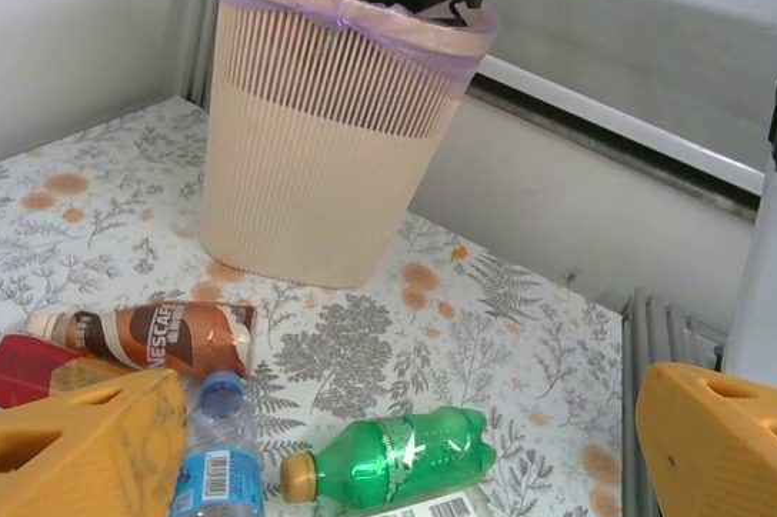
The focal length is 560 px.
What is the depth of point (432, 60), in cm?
44.9
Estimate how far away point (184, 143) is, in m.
0.737
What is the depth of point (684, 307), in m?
0.823
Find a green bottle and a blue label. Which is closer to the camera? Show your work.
Green bottle: at (382, 463), depth ≈ 38.3 cm
Blue label: at (220, 474), depth ≈ 32.4 cm
Depths: 32.4 < 38.3
Closer to the camera: blue label
